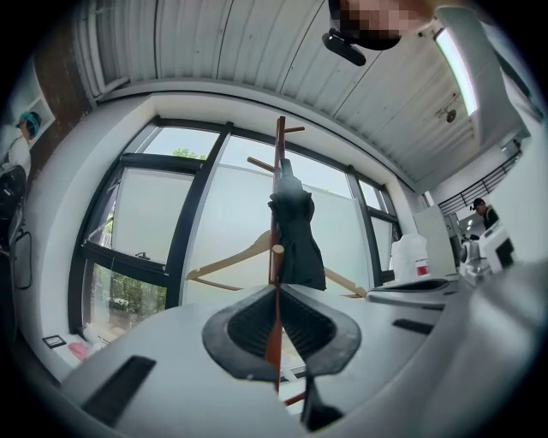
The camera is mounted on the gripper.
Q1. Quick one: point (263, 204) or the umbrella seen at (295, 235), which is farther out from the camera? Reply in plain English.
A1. Between the umbrella seen at (295, 235) and point (263, 204), the one lying at greater depth is point (263, 204).

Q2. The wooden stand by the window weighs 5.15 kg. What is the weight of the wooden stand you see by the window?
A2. The wooden stand weighs 5.15 kg.

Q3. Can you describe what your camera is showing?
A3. A wide-angle view of a room with large dark-framed windows, a reddish-brown wooden stand holding a black item and a wooden hanger, and the dark gripper jaws in front.

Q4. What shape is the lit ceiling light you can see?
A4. It is a long, narrow strip.

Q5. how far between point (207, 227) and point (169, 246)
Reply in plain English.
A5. The distance separating point (207, 227) and point (169, 246) is roughly 30.0cm.

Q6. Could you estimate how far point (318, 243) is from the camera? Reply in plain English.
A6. The estimated depth of point (318, 243) from the camera is 103.1cm.

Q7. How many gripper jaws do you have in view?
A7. Two jaws.

